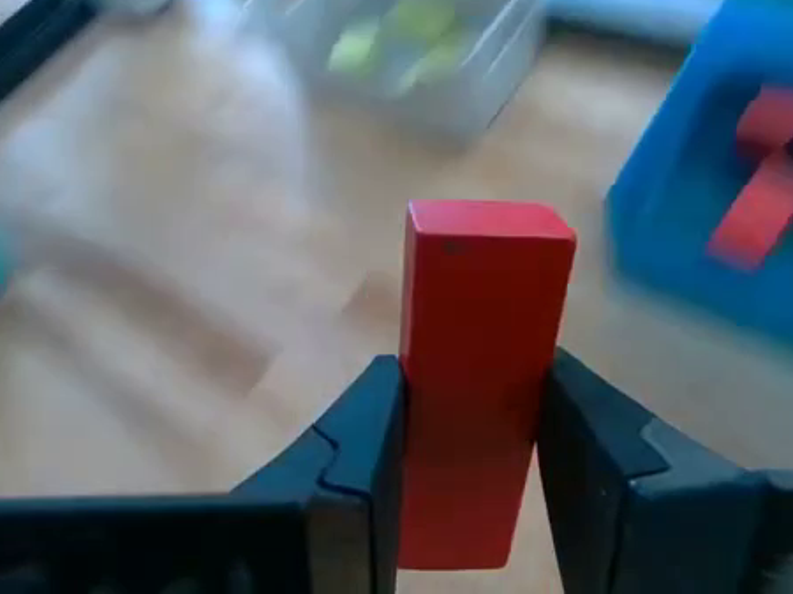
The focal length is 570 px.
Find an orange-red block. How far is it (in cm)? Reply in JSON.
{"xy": [776, 191], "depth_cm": 32.8}
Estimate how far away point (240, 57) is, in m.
0.531
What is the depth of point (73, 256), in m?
0.451
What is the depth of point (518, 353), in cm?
9.5
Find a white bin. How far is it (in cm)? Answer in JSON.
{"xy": [452, 106], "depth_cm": 38.8}
